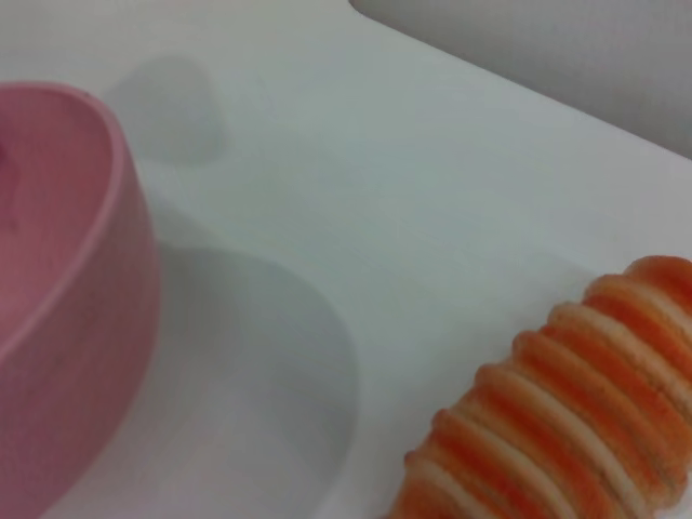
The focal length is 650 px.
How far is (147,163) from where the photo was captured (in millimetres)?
335

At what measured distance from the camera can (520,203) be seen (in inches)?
11.72

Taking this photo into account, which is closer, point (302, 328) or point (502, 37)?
point (302, 328)

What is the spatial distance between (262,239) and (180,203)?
0.05m

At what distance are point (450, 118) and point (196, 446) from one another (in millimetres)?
206

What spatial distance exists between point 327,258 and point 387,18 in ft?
0.69

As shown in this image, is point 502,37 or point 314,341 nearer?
point 314,341

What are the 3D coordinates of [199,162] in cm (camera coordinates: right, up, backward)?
(-7.8, 5.0, -33.2)

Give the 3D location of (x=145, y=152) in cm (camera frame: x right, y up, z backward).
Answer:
(-10.8, 5.6, -34.1)

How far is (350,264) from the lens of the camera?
282 millimetres

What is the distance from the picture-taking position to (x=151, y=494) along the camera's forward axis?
0.724 feet

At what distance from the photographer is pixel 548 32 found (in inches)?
13.62

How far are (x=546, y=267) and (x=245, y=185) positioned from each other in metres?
0.15

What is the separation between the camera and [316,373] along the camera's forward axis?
0.812ft

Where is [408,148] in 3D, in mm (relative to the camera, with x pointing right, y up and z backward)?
(27, 56, -328)

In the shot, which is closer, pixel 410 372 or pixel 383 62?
pixel 410 372

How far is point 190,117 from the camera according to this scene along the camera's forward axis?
35.7cm

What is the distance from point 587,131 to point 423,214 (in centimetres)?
9.8

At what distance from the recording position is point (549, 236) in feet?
0.93

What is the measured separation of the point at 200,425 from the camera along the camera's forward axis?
23.7 centimetres

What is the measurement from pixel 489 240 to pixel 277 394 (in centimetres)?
11.3
